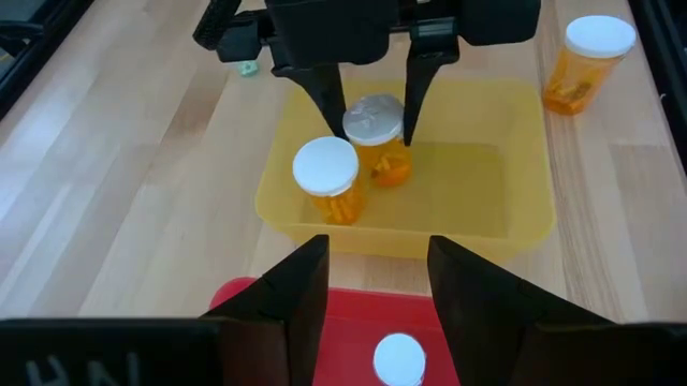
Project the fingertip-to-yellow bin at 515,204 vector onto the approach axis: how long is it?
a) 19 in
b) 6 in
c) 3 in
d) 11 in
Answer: b)
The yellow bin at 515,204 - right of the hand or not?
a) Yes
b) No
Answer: a)
